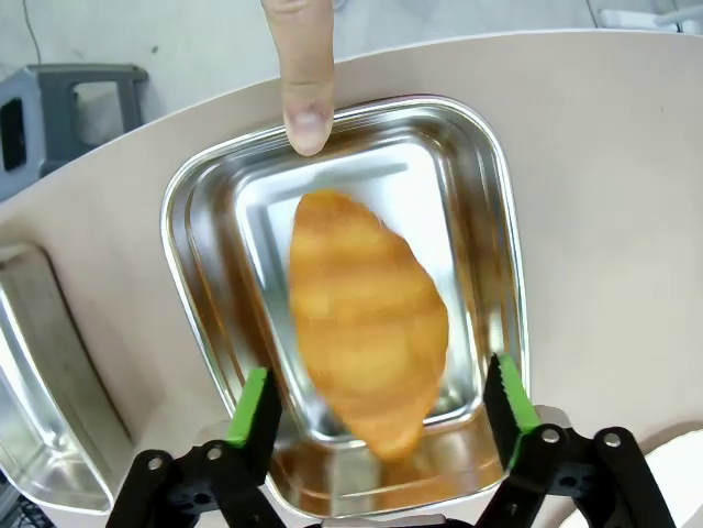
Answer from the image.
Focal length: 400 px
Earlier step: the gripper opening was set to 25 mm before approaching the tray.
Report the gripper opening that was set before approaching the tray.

25 mm

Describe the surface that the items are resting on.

They are on a plain, light beige tabletop with a curved edge.

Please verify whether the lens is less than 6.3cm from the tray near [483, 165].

no

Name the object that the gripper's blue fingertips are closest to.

The fingertips are green, not blue; they're closest to the metal tray.

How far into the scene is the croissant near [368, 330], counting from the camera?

15.4cm

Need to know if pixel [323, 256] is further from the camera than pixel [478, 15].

no

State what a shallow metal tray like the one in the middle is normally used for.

Holding or serving food

